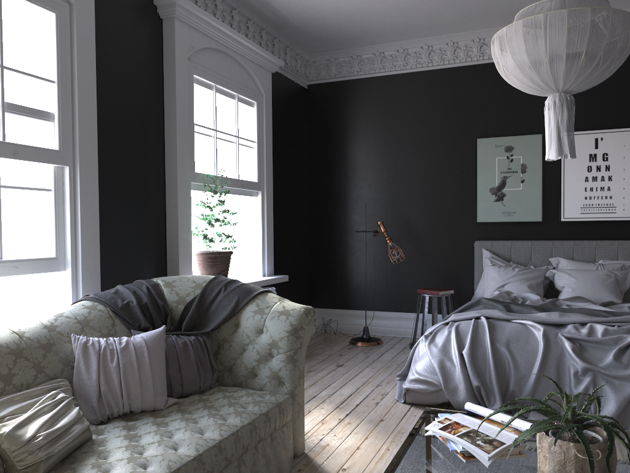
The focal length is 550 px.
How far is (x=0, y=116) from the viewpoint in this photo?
3.29 metres

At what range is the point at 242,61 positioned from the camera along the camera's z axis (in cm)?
584

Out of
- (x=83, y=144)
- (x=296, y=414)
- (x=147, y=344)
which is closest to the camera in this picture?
(x=147, y=344)

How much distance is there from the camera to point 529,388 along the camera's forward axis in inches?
160

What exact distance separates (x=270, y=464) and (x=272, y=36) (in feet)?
17.1

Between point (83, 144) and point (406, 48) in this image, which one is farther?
point (406, 48)

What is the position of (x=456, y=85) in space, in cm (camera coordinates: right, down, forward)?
(182, -207, 700)

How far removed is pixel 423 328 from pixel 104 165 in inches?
158

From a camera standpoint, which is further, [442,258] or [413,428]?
[442,258]

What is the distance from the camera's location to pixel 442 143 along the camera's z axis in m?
7.09

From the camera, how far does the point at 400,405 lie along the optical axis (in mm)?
4490

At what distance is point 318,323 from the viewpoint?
25.6 ft

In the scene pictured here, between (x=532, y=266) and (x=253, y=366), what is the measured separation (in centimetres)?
420

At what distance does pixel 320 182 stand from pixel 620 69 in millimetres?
3907

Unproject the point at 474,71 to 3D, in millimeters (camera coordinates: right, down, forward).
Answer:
(2021, -2229, 6904)

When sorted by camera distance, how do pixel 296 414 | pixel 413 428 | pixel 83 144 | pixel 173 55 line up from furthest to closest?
pixel 173 55 → pixel 83 144 → pixel 296 414 → pixel 413 428

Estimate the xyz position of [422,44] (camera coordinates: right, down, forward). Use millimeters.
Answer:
(1389, -2621, 7058)

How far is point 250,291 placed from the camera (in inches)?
147

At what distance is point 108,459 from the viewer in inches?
94.4

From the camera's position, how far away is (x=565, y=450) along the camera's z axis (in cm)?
176

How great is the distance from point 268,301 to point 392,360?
2780 millimetres

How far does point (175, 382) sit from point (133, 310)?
54cm

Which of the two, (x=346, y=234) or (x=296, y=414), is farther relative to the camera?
(x=346, y=234)
